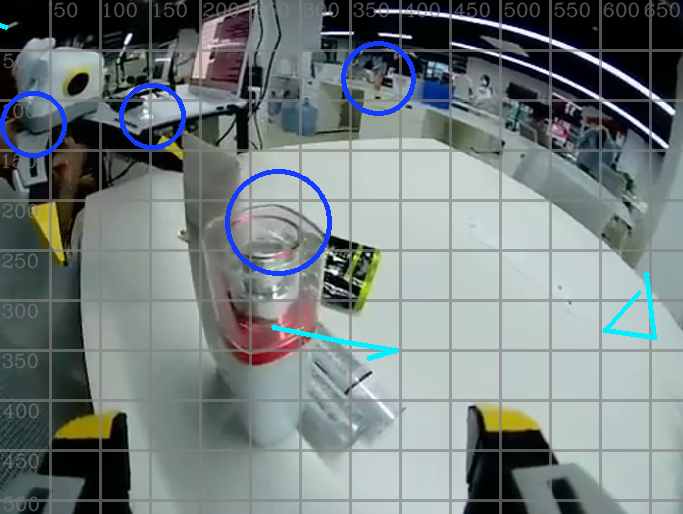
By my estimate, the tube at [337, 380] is 20.6 centimeters from the camera.
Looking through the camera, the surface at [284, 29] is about 348.6 centimeters away.
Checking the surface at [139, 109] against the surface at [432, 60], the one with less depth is the surface at [139, 109].
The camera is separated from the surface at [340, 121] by 365.8 centimeters.
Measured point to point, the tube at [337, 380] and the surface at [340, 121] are 393.4 centimeters apart.
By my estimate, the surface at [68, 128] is 16.2 centimeters from the camera.
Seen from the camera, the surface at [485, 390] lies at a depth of 24.2 centimeters.
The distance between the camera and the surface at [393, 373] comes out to 24.8 centimeters.
